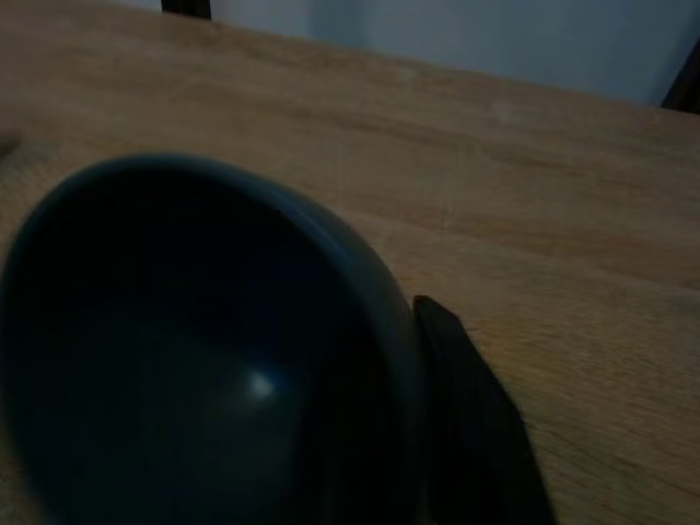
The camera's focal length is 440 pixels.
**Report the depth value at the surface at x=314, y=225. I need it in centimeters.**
About 7.5 cm.

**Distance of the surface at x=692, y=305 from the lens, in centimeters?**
About 17.5 cm.

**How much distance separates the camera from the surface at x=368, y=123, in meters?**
About 0.286 m.

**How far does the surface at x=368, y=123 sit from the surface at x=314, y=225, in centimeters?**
About 22.7 cm.

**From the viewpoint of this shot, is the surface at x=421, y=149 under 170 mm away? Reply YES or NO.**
NO.

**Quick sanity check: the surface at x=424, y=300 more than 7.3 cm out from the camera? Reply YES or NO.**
YES.

